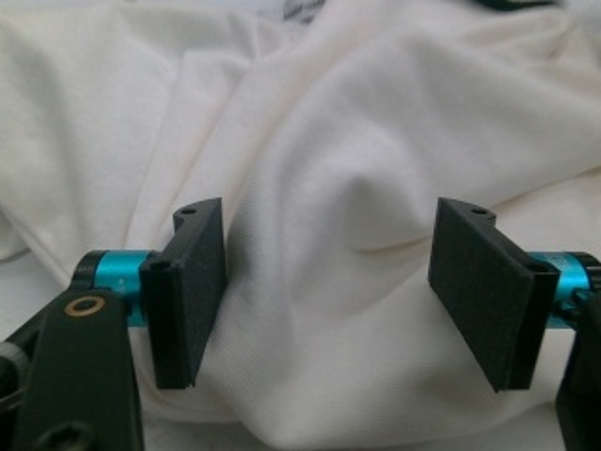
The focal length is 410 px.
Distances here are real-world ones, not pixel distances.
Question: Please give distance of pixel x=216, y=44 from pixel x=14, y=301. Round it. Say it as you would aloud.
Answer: twelve centimetres

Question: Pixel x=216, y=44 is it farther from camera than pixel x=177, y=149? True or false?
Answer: true

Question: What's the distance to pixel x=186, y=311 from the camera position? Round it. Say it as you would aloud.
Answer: seven centimetres

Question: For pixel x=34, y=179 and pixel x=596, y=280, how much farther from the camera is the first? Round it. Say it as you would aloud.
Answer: four centimetres

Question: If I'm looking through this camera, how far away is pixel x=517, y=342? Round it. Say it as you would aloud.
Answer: seven centimetres

